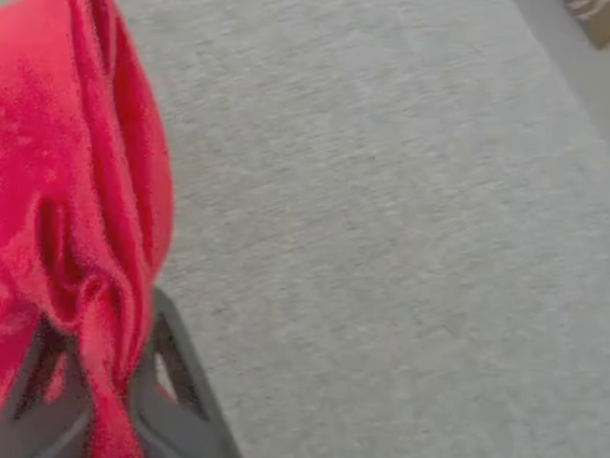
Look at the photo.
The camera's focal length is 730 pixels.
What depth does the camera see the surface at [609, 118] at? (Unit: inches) It's 29.5 inches away.
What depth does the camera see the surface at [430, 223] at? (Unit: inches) It's 8.9 inches away.
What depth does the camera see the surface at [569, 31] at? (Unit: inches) It's 30.4 inches away.
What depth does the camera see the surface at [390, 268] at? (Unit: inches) It's 8.5 inches away.
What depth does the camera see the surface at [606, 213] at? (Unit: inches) It's 10.0 inches away.
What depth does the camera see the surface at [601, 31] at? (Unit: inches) It's 30.0 inches away.
